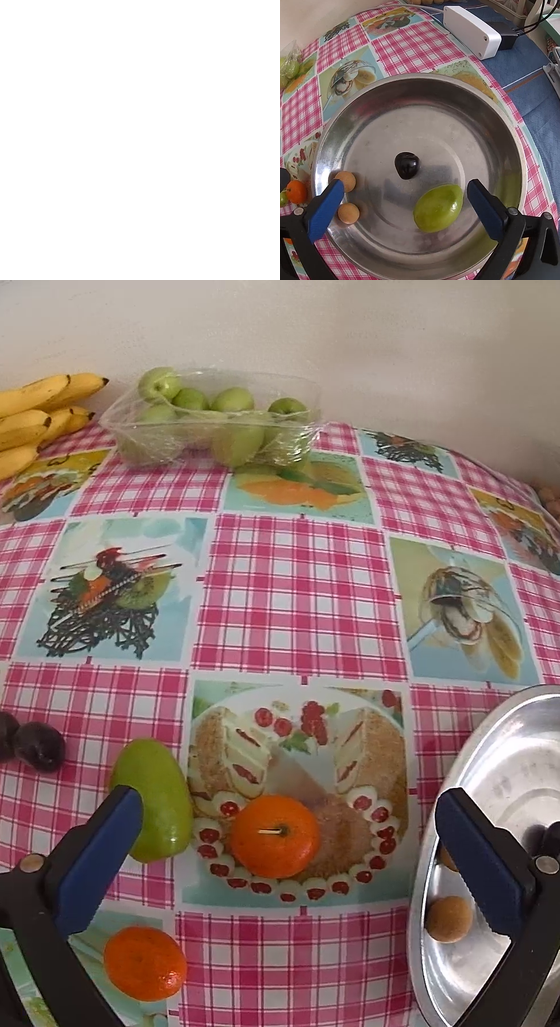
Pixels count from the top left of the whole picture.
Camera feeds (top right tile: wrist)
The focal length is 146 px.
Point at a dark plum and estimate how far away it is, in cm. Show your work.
Location: (406, 165)
Edge pixels: (403, 152), (412, 178)
Size in pixels = √((412 − 403)² + (178 − 152)²) = 28 px
Actual size ≈ 2.8 cm
Distance from the camera = focal length × actual size / size in pixels = 146 × 2.8 / 28 = 14.6 cm
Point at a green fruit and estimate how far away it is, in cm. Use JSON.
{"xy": [437, 208], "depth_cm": 11.2}
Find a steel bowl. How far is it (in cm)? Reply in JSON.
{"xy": [453, 89], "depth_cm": 14.2}
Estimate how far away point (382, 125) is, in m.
0.177
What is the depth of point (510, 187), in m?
0.112
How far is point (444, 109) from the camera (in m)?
0.162
